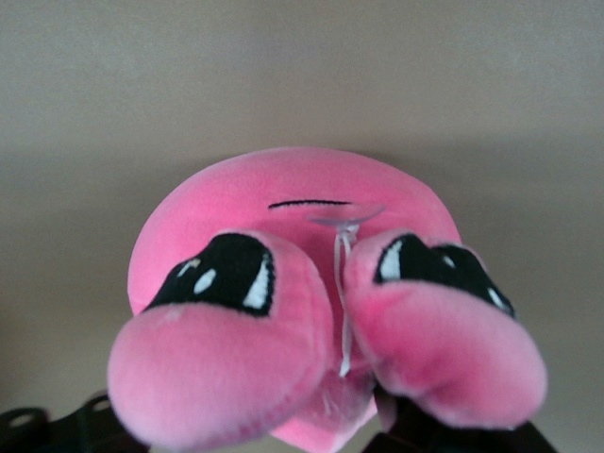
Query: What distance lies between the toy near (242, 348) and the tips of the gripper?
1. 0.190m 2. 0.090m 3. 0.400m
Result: 2. 0.090m
